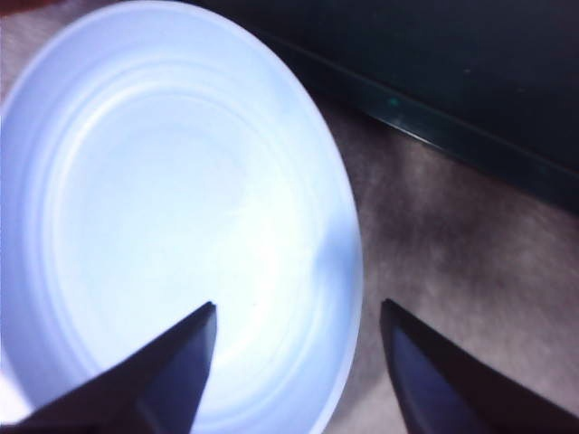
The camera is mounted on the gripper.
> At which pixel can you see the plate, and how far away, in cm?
column 172, row 208, 18.0 cm
